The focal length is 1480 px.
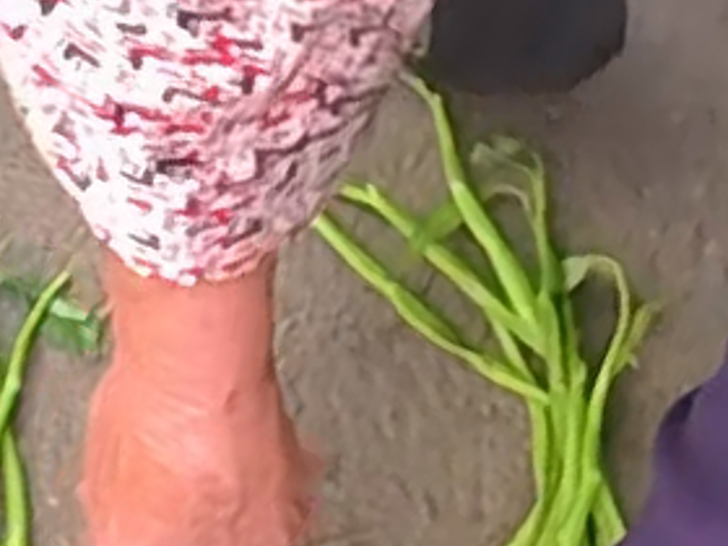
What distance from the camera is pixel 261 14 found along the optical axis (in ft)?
1.104

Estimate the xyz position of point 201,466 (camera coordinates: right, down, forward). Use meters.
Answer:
(-0.046, 0.055, 0.416)

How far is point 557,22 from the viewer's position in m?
0.564

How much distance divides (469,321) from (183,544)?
0.670 ft

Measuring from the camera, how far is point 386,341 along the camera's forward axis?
1.954ft

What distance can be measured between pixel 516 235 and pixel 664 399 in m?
0.093

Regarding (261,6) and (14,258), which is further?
(14,258)

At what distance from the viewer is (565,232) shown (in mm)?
629

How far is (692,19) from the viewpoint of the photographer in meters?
0.686

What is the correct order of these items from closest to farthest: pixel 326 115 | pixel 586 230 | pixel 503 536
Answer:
pixel 326 115 < pixel 503 536 < pixel 586 230

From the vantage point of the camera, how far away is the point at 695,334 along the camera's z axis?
60.0 centimetres

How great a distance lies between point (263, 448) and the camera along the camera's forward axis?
42.1 cm

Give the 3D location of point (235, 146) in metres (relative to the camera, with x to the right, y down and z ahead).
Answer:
(-0.031, -0.030, 0.361)

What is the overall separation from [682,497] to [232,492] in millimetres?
208

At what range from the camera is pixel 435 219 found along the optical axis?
0.612 meters

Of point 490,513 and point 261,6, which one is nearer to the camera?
point 261,6

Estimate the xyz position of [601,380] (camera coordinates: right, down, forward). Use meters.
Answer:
(0.089, 0.041, 0.559)

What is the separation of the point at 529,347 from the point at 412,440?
6.0 cm

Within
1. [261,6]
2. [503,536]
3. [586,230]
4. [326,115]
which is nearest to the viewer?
[261,6]

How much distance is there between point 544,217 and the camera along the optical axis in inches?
24.43

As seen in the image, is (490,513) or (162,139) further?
(490,513)

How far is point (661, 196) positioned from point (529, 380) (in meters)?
0.114

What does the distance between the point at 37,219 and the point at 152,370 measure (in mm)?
223
